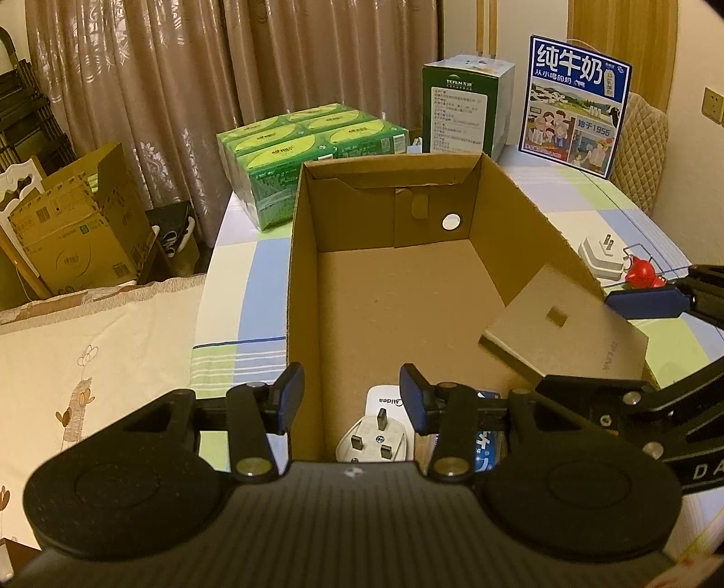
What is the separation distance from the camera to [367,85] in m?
1.253

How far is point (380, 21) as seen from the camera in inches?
41.15

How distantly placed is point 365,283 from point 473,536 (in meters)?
0.353

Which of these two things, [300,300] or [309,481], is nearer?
[309,481]

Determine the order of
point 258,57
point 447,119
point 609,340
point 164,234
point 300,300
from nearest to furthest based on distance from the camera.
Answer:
point 609,340, point 300,300, point 447,119, point 258,57, point 164,234

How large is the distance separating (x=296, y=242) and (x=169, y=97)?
1401 millimetres

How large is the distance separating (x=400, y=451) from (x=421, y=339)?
0.127 metres

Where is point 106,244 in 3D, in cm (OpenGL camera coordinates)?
(-73.9, 12.8, -80.8)

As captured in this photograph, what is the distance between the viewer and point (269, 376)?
0.312 m

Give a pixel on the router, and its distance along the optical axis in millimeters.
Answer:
(561, 325), 151 millimeters

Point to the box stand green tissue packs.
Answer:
[308,149]

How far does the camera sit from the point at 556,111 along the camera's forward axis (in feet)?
1.814

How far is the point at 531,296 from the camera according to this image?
0.534 ft

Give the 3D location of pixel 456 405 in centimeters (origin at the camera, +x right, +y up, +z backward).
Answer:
(2.9, -3.4, -8.9)

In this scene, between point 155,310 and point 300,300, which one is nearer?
point 300,300

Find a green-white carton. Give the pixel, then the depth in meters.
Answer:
(465, 108), 0.463 meters

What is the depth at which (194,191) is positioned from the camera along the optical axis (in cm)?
147.7

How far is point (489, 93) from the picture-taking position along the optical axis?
426 mm

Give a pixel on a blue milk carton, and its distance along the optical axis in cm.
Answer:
(574, 103), 51.7 cm

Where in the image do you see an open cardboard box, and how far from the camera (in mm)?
(388, 212), 397 mm

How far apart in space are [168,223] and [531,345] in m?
1.554

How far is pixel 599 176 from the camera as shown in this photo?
22.86 inches

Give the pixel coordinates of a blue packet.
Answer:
[488, 438]
